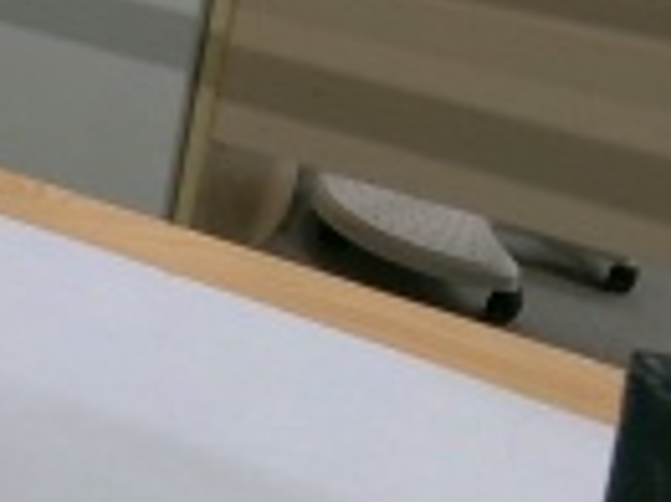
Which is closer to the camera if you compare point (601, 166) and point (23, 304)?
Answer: point (23, 304)
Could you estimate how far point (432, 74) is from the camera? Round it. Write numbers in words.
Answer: one hundred forty-nine centimetres
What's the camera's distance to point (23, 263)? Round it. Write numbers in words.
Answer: forty-four centimetres
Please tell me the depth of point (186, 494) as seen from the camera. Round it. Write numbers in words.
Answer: thirty-three centimetres
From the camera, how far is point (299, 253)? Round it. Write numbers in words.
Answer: two hundred six centimetres
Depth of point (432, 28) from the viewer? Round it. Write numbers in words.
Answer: one hundred forty-six centimetres
